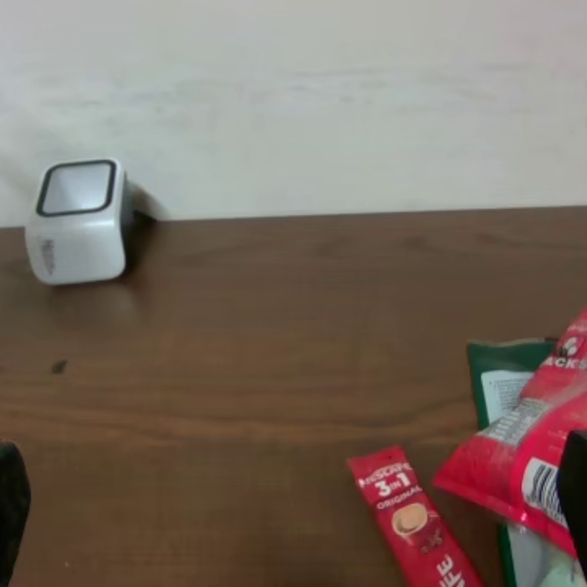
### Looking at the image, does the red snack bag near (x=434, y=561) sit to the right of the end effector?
yes

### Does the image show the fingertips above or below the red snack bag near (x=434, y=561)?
The fingertips appear above the red snack bag near (x=434, y=561) in the image.

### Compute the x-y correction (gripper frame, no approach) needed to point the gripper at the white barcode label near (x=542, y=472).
You'd move 11.3 centimeters to the right and 9.7 centimeters down.

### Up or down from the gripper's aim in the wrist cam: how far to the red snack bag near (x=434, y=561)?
Target offset 14.0 centimeters down.

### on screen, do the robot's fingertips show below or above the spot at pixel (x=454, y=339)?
The robot's fingertips appear below the spot at pixel (x=454, y=339) in the picture.

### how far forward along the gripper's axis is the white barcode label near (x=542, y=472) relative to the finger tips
10.6 centimeters from the fingertips.

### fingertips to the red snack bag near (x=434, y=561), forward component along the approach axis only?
Something like 9.5 centimeters.

